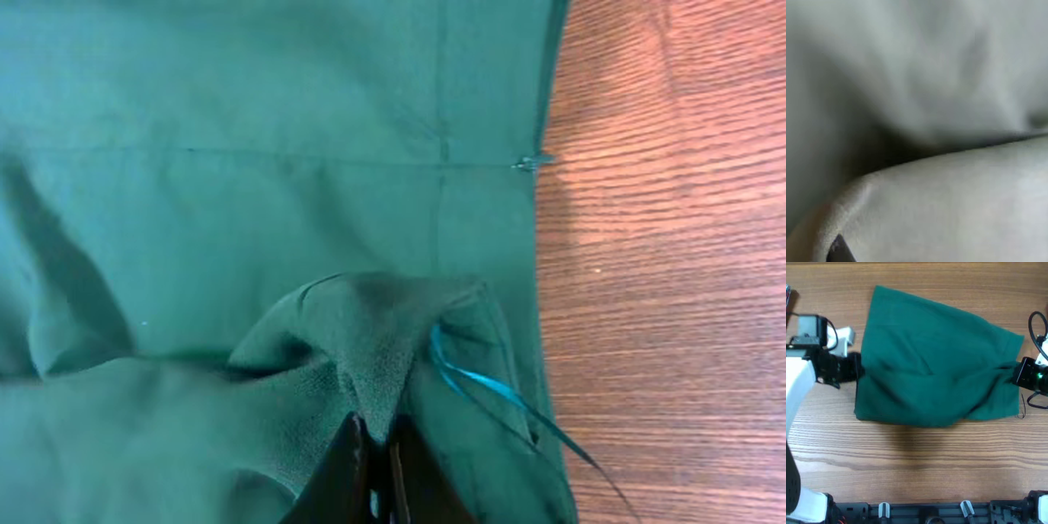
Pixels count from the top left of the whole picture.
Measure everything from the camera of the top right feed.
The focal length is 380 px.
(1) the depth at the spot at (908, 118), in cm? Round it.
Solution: 21
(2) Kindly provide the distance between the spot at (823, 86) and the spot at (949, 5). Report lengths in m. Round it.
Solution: 0.08
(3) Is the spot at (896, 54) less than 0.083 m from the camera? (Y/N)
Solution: N
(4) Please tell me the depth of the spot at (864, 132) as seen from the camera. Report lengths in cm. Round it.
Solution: 20
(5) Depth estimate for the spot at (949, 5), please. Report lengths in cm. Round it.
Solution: 21
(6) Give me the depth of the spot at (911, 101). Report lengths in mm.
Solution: 210
